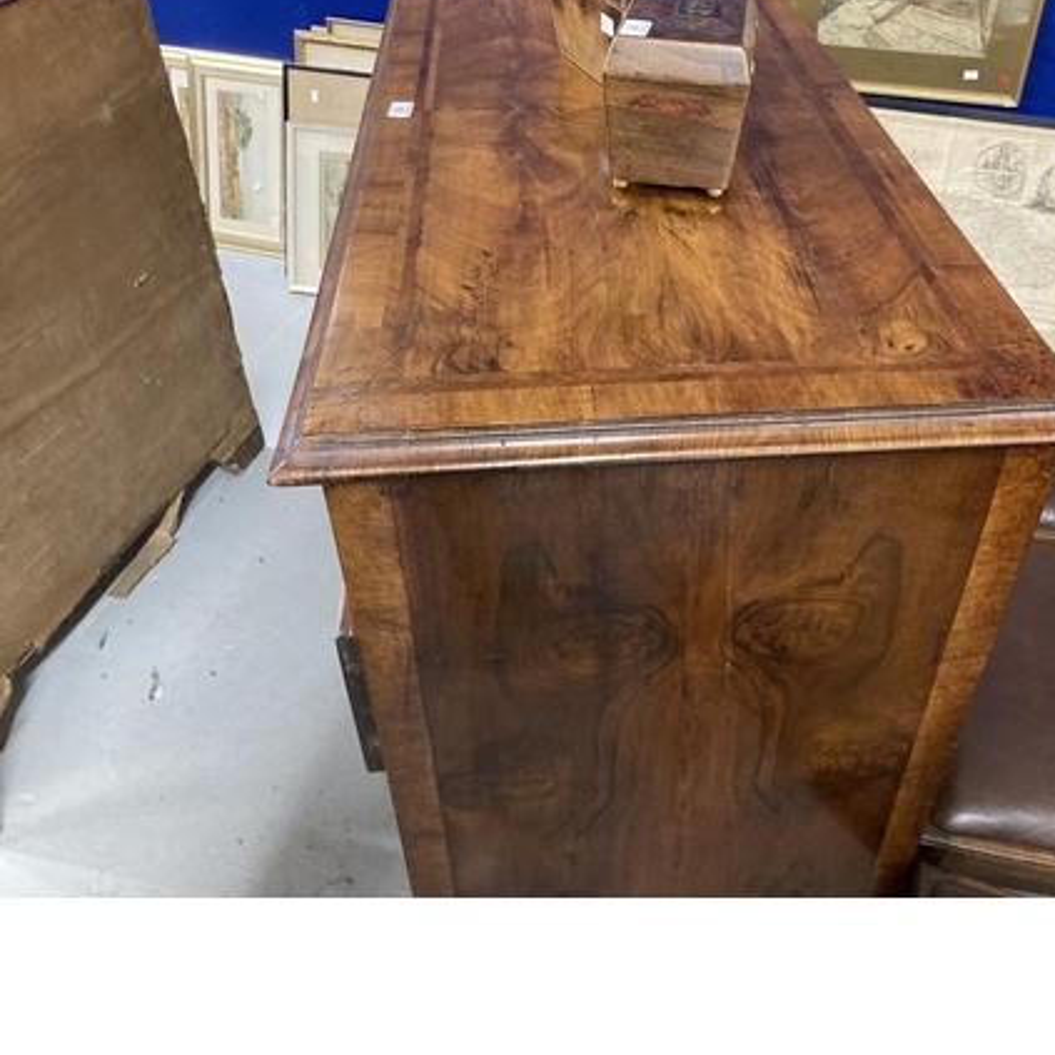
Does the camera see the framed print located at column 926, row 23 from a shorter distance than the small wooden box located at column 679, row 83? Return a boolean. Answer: False
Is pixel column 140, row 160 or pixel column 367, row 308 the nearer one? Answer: pixel column 367, row 308
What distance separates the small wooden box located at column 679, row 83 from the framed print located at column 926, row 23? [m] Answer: 1.4
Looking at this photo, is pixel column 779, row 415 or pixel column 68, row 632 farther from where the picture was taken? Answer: pixel column 68, row 632
